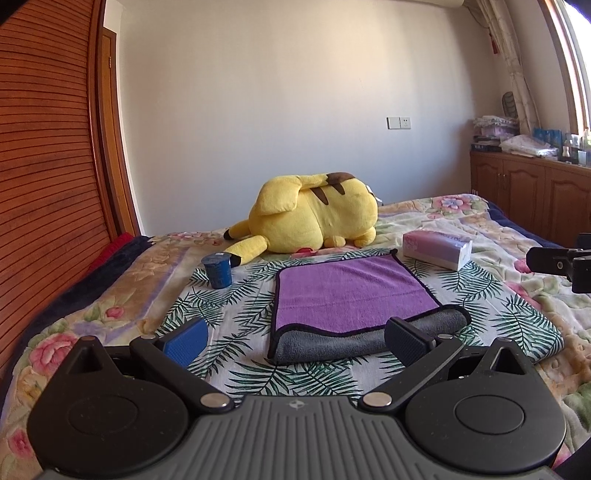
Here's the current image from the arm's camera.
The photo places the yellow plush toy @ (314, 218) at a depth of 29.7 inches.
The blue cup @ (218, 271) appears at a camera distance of 21.9 inches.
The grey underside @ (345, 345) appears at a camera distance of 13.6 inches.
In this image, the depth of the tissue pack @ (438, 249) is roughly 21.2 inches.
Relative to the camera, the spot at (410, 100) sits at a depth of 59.2 inches.
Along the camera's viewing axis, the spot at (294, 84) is 57.9 inches out.
